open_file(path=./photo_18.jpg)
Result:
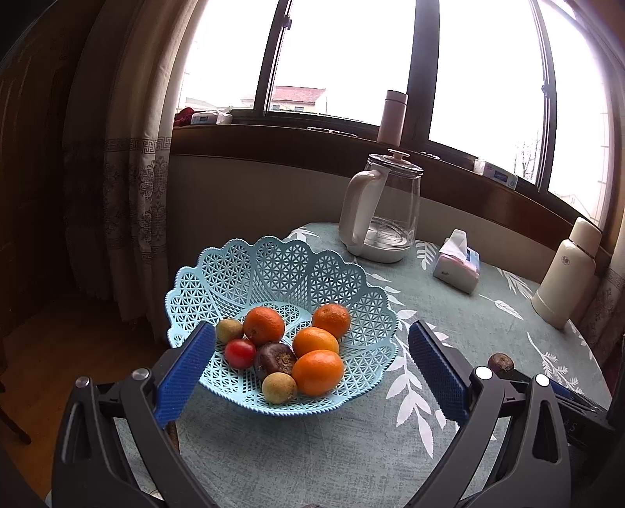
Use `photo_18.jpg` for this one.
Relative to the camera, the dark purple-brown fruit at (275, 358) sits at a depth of 7.2 in.
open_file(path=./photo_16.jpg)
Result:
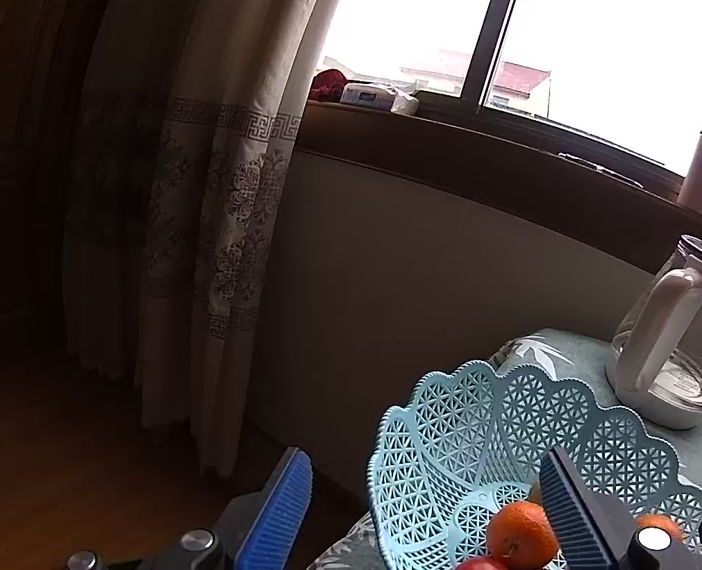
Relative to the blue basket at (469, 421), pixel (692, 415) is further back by 3.0 in.
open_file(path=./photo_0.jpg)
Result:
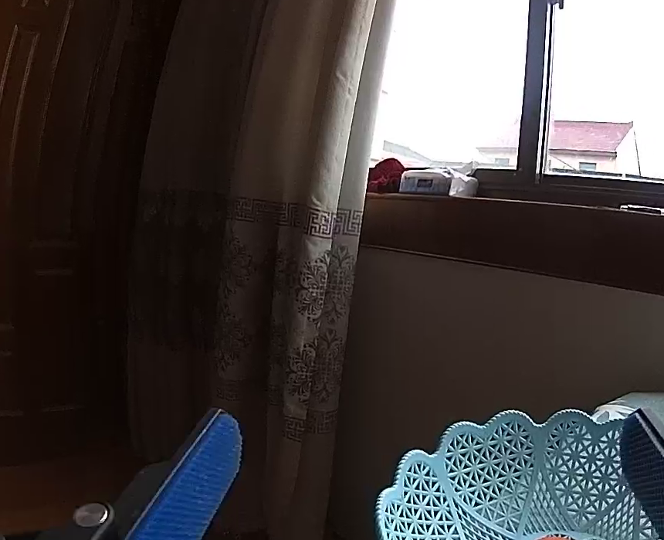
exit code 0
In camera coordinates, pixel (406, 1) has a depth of 44.6 in.
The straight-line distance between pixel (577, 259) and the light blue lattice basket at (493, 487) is 19.9 in.
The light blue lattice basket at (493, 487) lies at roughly 9.9 in from the camera.
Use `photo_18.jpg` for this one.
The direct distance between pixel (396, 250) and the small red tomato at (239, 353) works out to 13.6 in.
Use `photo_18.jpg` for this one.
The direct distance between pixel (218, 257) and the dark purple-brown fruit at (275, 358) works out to 5.2 in.
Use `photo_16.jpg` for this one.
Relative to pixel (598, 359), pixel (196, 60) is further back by 13.2 in.
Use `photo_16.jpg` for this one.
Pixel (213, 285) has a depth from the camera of 32.9 in.
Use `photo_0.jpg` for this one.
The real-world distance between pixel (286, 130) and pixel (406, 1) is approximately 20.9 in.
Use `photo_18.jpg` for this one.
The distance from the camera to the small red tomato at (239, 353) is 7.3 in.
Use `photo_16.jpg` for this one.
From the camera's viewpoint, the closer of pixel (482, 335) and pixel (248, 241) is pixel (482, 335).
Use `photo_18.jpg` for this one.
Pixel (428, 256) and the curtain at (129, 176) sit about 39.5 in from each other.
